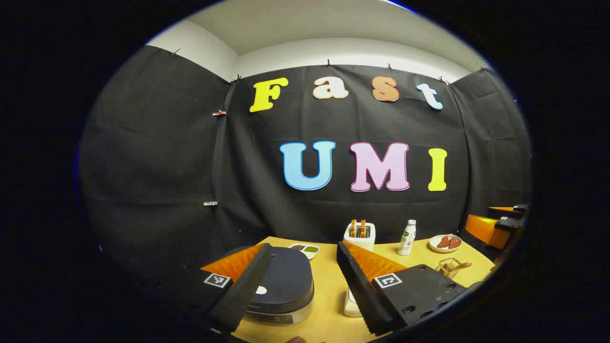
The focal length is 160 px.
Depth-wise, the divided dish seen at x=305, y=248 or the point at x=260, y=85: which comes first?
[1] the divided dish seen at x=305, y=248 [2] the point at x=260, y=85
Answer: 1
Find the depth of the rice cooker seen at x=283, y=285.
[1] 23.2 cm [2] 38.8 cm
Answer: 1
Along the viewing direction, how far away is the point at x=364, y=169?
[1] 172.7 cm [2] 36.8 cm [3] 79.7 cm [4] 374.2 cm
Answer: 3
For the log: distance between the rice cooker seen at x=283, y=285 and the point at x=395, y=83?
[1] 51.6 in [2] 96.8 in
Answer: 1
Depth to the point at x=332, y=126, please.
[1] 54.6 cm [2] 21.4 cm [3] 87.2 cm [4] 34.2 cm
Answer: 3
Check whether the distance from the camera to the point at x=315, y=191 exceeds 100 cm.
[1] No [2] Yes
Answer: 1
